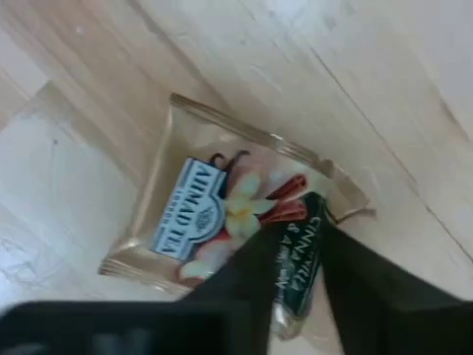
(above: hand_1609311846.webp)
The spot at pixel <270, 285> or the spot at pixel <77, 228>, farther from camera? The farther one is the spot at pixel <77, 228>.
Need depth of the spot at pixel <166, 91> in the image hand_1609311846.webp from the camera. 9.1 cm from the camera.
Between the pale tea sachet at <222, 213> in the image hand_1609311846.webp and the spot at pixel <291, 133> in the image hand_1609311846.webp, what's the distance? 3.0 cm or so.
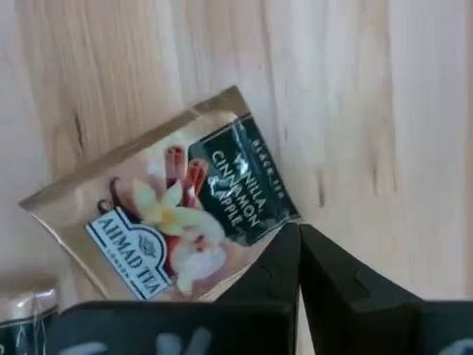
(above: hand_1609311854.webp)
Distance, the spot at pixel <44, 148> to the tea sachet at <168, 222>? Approximately 4.5 cm.
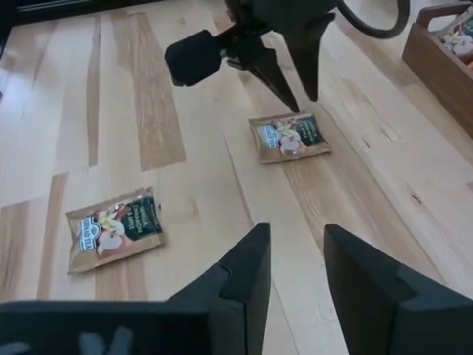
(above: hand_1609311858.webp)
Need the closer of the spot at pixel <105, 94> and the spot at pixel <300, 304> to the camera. It looks like the spot at pixel <300, 304> is nearer.
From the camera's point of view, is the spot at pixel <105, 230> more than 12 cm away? Yes
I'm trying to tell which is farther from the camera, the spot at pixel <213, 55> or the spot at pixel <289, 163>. The spot at pixel <289, 163> is the farther one.
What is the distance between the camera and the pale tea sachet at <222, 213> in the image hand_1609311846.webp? Estimated at 9.1 cm.
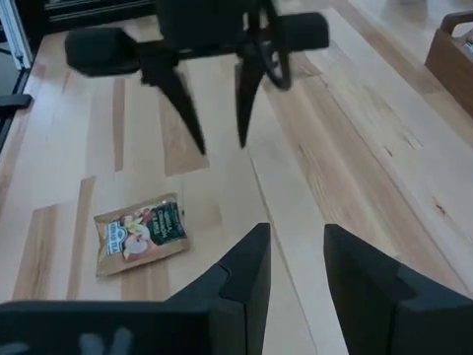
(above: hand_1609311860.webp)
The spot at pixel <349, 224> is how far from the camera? It's 27.1 cm away.
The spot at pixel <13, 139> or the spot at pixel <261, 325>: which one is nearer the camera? Pretty sure it's the spot at pixel <261, 325>.
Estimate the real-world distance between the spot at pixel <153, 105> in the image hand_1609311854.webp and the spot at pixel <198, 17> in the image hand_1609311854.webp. That's roughly 3.4 cm.
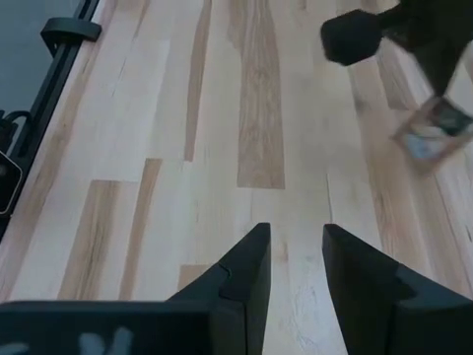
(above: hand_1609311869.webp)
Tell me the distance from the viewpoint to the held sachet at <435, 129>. About 29.5 cm from the camera.
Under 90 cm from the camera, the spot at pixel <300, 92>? Yes
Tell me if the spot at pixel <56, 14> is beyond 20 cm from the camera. Yes
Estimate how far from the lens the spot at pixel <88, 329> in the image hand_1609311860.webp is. Estimated at 3.8 cm.
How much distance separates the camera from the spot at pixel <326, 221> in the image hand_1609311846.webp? Estimated at 9.3 cm.
